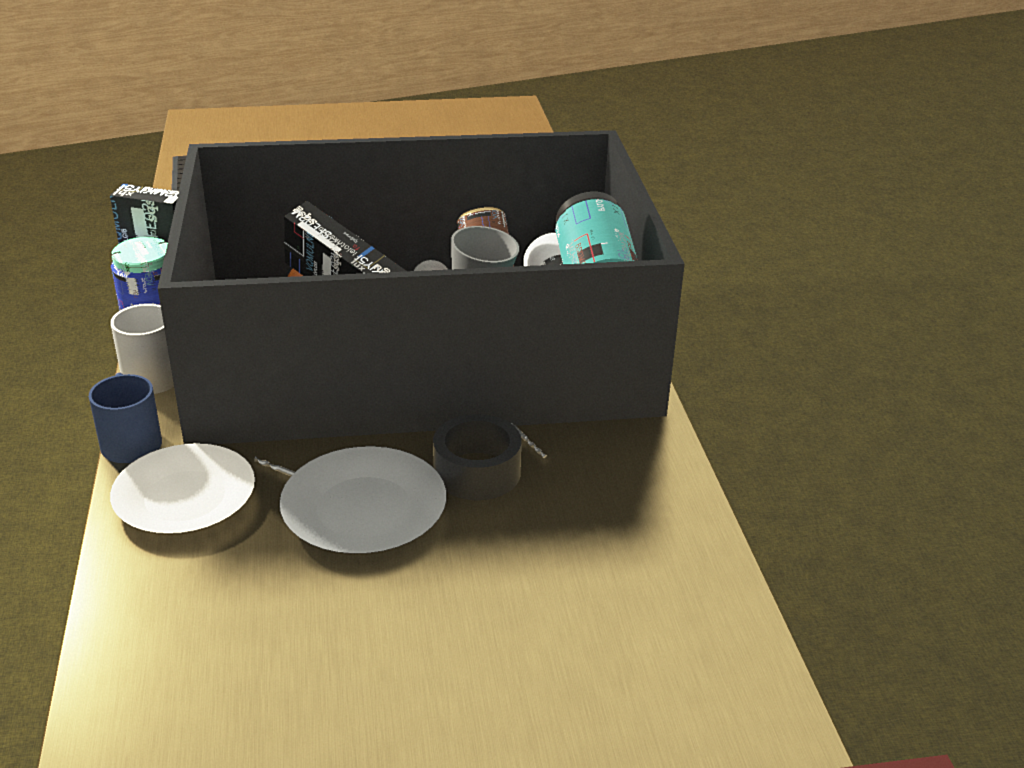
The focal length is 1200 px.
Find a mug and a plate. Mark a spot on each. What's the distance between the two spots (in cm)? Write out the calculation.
Mug: pixel (143, 346), depth ≈ 150.3 cm
Plate: pixel (363, 499), depth ≈ 137.5 cm
Difference across the image ≈ 34.2 cm
Depth difference = 150.3 - 137.5 = 12.8 cm
Distance = √(difference across the image² + depth difference²) = √(34.2² + 12.8²) = 36.5 cm
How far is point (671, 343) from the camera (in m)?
1.466
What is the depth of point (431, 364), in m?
1.437
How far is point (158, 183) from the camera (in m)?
2.060
